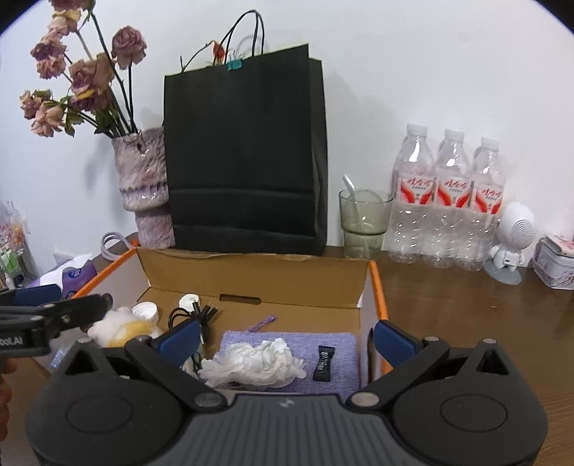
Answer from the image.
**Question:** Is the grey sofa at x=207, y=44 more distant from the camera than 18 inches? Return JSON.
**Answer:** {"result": null}

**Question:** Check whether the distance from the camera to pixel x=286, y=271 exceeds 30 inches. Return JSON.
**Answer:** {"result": false}

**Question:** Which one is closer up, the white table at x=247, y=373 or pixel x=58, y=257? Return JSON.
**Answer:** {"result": null}

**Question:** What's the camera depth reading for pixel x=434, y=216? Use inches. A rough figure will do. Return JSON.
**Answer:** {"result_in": 14}

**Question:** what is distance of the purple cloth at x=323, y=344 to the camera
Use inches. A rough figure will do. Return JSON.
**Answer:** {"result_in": 10}

